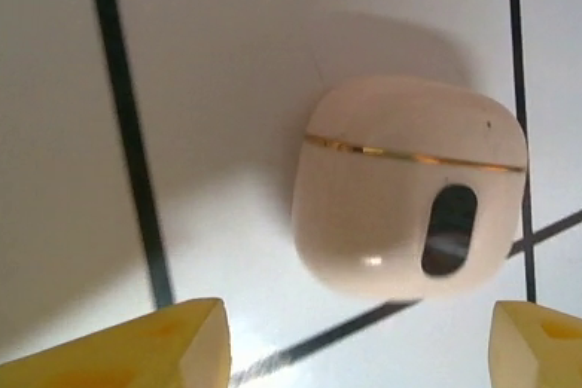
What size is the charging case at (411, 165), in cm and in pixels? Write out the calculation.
Real span: about 4.4 cm
Opposite edges: (394, 300), (422, 79)
Apparent span = sqrt((422 - 394)^2 + (300 - 79)^2) = 223 px
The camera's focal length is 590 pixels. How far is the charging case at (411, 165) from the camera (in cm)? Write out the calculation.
Distance from the camera = focal length * real span / apparent span = 590 * 4.4 / 223 = 11.6 cm
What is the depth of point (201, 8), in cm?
10.8
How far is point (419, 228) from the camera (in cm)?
11.1
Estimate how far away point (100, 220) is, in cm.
10.1
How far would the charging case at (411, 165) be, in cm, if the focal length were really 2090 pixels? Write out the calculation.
Distance from the camera = focal length * real span / apparent span = 2090 * 4.4 / 223 = 41.2 cm
